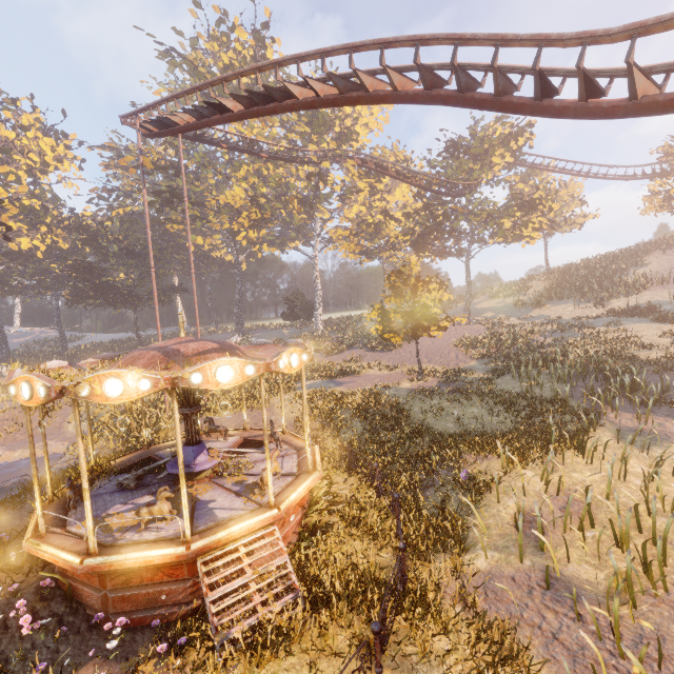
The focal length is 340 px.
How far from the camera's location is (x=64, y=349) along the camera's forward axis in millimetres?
52219

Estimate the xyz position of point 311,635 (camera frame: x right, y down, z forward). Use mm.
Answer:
(-461, 5336, 6023)

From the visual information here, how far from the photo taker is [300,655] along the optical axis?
238 inches

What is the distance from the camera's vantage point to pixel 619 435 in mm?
12422

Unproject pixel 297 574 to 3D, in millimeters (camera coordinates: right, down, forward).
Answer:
(-936, 5626, 7984)

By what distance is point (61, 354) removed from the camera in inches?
1981

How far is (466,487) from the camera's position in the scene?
1012 centimetres

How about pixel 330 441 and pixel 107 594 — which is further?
pixel 330 441

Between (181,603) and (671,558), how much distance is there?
10404 mm

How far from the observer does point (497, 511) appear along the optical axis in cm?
916

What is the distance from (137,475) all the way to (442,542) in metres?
8.87

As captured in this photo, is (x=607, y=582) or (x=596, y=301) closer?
(x=607, y=582)

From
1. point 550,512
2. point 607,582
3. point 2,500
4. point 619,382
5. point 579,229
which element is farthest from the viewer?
point 579,229

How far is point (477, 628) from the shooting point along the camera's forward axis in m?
6.45

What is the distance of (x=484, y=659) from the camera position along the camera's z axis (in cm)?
575

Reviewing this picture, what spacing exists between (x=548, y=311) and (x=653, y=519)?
30498 millimetres

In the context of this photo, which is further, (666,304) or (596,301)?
(596,301)

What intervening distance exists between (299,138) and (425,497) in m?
42.3

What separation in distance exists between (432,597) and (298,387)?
16.6m

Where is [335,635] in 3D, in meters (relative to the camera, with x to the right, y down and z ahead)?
(-0.03, 5.65, 6.38)

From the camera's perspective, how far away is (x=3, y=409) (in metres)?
21.6

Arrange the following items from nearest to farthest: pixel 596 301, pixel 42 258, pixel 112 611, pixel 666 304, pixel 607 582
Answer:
pixel 607 582 → pixel 112 611 → pixel 666 304 → pixel 596 301 → pixel 42 258

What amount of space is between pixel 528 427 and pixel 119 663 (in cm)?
1432
